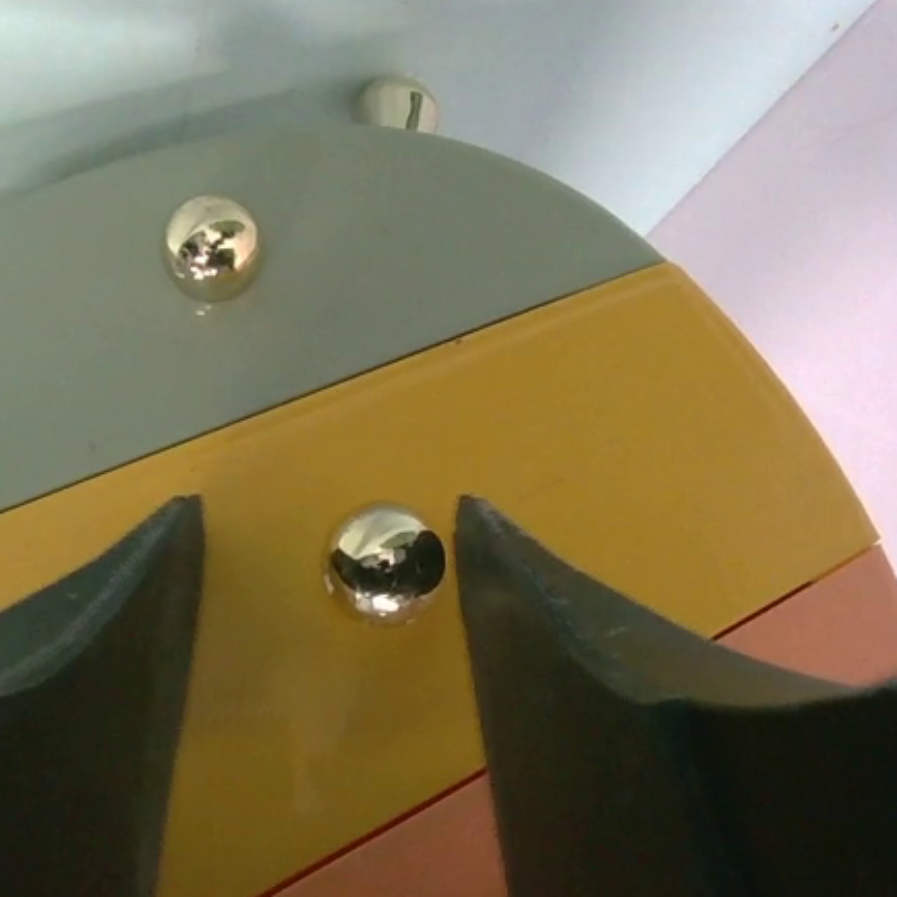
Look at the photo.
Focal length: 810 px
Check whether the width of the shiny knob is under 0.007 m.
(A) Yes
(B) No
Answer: (B) No
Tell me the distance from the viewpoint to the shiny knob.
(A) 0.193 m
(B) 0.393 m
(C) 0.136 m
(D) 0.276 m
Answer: (C) 0.136 m
